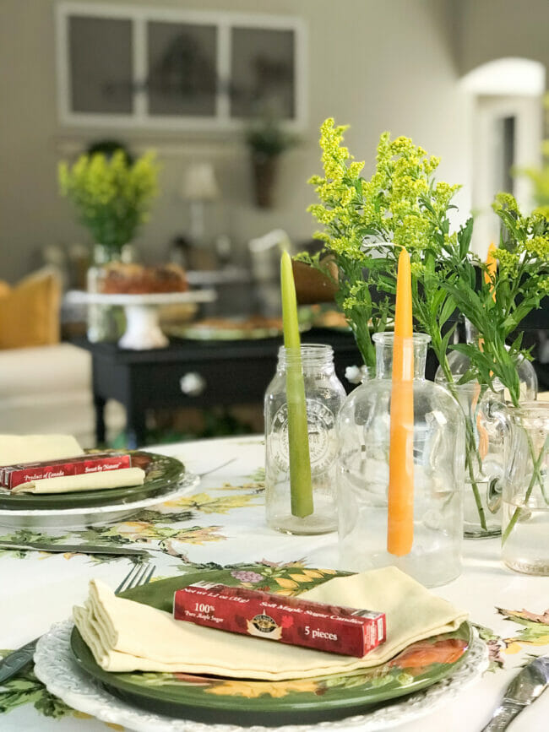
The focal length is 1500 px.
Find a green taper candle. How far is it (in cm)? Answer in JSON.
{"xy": [296, 398], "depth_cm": 135.6}
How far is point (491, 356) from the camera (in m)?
1.24
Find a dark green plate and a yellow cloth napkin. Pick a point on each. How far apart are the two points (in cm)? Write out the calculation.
Dark green plate: at (274, 693), depth ~ 95.6 cm
Yellow cloth napkin: at (249, 654), depth ~ 99.8 cm
Difference in the image plane ~ 2.3 cm
Depth difference = 99.8 - 95.6 = 4.2 cm
Total distance = sqrt(difference in the image plane**2 + depth difference**2) = sqrt(2.3**2 + 4.2**2) = 4.8 cm
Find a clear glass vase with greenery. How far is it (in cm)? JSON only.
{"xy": [431, 250], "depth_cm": 123.8}
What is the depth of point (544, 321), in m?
1.48
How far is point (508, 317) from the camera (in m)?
1.24
